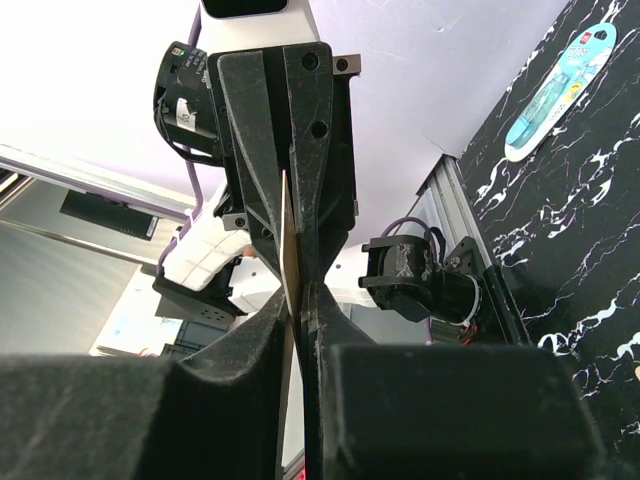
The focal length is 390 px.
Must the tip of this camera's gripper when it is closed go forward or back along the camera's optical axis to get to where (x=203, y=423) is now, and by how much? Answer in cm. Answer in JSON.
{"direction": "back", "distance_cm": 10.2}

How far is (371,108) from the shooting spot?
2.120 feet

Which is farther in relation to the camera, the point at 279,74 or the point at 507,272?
the point at 507,272

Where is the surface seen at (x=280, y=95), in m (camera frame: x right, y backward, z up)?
(-0.019, -0.186, 0.070)

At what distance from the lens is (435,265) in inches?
18.03

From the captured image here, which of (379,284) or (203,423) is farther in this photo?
(379,284)

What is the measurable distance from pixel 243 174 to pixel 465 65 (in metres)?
0.514

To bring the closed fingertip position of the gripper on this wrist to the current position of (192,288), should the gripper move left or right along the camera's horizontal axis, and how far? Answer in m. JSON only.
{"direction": "left", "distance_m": 0.155}

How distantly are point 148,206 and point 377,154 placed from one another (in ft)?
1.471

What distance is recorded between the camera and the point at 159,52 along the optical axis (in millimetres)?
588

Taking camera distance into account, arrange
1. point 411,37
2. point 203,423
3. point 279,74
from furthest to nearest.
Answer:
point 411,37, point 279,74, point 203,423

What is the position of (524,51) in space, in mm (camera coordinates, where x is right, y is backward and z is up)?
(290, -553, 273)

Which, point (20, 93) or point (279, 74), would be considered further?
point (20, 93)

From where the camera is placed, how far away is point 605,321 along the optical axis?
321 mm

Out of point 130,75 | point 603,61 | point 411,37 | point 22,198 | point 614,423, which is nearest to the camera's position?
point 614,423

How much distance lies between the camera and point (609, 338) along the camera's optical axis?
0.313m

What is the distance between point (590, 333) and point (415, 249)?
178mm

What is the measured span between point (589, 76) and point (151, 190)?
71.4 cm

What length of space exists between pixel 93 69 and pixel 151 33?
4.89 inches

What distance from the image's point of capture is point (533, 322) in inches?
15.43

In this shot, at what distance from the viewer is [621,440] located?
0.923 feet

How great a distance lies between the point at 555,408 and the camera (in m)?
0.030

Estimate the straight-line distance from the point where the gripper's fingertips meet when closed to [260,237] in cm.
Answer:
7.5

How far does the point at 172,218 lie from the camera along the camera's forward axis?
0.773 metres

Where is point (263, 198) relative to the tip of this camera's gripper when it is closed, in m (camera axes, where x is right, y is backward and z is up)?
(-0.017, -0.026, 0.037)

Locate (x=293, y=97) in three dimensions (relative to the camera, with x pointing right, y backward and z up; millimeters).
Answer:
(-13, -182, 68)
